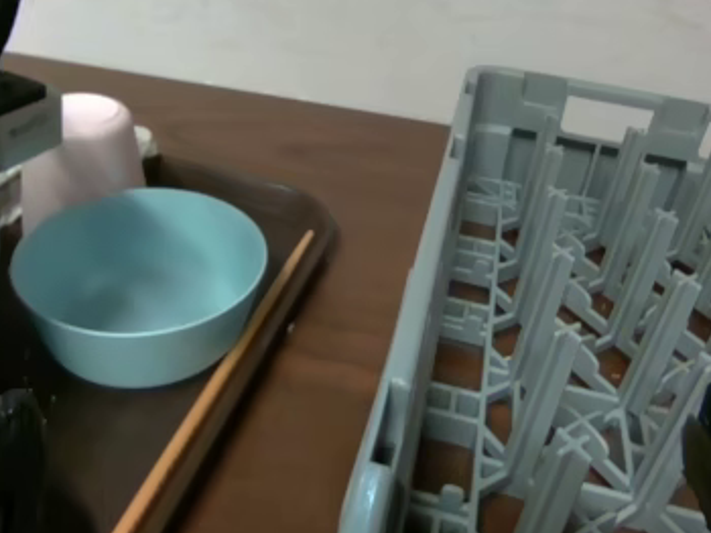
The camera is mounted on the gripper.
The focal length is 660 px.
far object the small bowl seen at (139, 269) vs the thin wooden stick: small bowl
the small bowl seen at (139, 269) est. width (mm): 109
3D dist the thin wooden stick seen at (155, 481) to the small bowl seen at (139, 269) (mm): 141
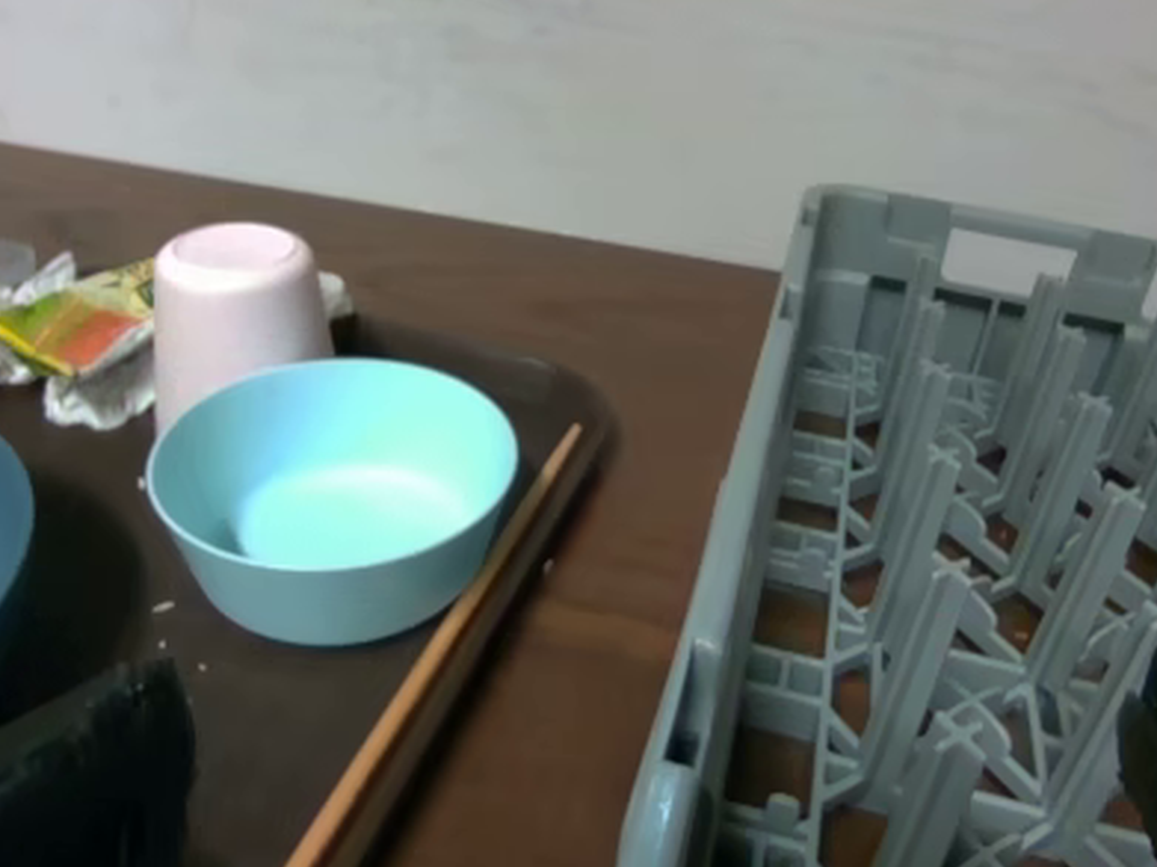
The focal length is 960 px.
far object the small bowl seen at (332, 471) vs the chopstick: small bowl
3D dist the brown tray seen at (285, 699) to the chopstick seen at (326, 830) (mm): 51
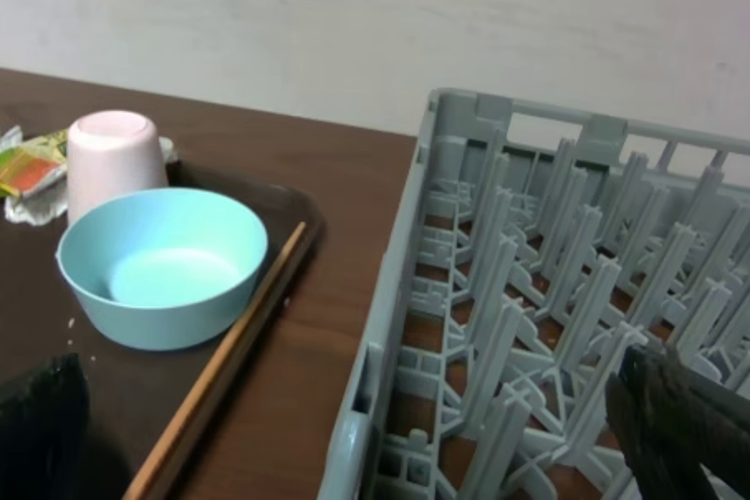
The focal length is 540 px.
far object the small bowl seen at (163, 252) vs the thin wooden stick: small bowl
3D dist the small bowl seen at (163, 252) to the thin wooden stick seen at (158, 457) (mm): 157
